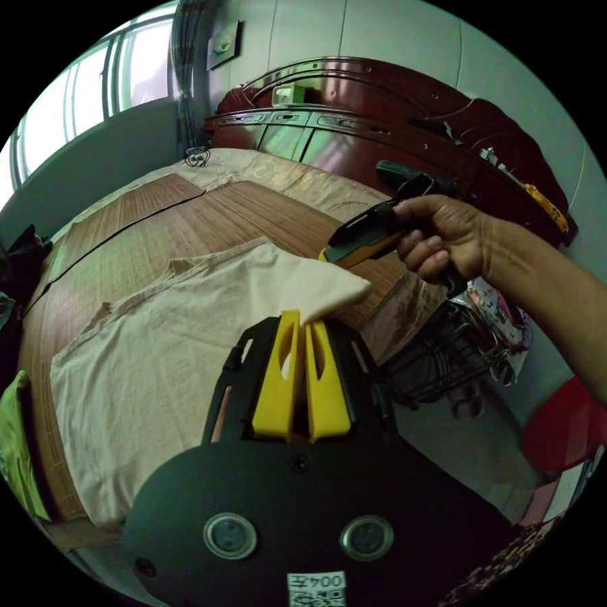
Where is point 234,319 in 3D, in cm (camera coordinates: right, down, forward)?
(-15.8, 3.6, 42.0)

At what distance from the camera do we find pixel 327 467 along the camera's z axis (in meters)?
0.04

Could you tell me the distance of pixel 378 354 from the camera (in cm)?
55.5

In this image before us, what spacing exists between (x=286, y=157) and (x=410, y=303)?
1157 mm

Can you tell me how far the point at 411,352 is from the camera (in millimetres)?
1012

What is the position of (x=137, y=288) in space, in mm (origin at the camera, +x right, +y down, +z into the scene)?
(-523, -57, 464)

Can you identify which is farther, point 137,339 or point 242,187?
point 242,187

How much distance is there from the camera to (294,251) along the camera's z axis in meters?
0.61

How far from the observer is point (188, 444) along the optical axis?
0.25 m

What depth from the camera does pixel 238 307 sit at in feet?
1.45

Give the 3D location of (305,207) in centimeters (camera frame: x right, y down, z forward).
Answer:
(1.0, -44.7, 83.3)

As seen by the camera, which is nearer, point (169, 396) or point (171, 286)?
point (169, 396)

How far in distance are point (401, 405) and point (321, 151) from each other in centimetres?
168.7

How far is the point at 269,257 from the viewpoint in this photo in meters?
0.56

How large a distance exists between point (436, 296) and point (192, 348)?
820 millimetres

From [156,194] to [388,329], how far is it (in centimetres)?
152.3

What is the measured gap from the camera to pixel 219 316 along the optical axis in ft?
1.38

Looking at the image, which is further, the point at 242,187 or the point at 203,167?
the point at 203,167

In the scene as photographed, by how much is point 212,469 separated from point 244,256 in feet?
1.88

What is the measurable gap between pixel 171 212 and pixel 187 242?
355mm

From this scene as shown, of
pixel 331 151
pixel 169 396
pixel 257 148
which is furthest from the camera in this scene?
pixel 257 148

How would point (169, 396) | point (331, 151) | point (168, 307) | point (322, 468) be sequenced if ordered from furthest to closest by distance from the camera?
1. point (331, 151)
2. point (168, 307)
3. point (169, 396)
4. point (322, 468)

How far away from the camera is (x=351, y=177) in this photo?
87.0 cm
